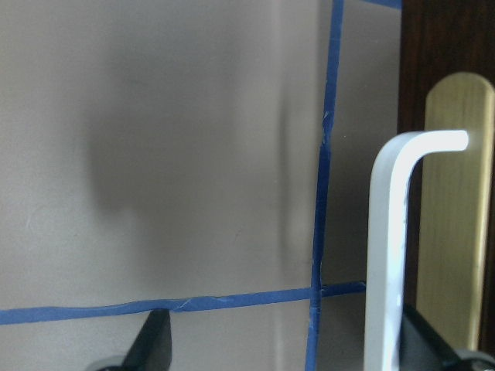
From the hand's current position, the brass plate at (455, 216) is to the right.
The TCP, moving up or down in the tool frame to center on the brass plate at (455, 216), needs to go 46mm up.
